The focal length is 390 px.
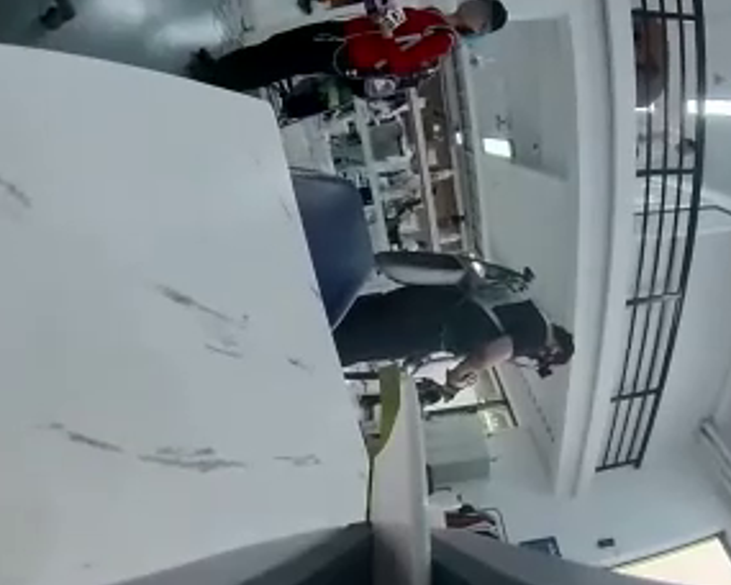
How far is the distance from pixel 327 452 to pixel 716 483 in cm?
607.6

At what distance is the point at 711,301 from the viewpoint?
10.806 feet

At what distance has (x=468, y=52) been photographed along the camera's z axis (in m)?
2.535

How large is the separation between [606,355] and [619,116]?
2.156 m

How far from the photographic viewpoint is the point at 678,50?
2394mm

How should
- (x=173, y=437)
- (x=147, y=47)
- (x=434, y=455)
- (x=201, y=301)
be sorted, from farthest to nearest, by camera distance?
(x=434, y=455) > (x=147, y=47) > (x=201, y=301) > (x=173, y=437)

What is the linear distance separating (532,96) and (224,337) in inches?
154.73

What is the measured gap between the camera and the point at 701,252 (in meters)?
3.107

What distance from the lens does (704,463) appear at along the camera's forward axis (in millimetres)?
3893

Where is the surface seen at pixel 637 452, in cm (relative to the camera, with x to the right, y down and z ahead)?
(357.4, 205.0, 412.4)

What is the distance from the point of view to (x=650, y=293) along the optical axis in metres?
3.250

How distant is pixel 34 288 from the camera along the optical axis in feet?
0.461

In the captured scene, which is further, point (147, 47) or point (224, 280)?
point (147, 47)

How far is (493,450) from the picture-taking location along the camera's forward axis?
16.575ft

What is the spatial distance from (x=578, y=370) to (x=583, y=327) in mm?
506

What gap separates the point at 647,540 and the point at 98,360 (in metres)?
5.549

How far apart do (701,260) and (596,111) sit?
6.738ft

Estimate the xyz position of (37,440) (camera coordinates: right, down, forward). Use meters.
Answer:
(-0.133, 0.055, 0.124)

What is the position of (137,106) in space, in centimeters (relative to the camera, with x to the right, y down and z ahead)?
(-15.1, -12.6, 23.2)

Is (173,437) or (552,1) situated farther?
(552,1)

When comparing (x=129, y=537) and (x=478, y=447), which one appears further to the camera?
(x=478, y=447)

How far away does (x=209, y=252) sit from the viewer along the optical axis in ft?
0.998

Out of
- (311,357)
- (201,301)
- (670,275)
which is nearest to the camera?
(201,301)
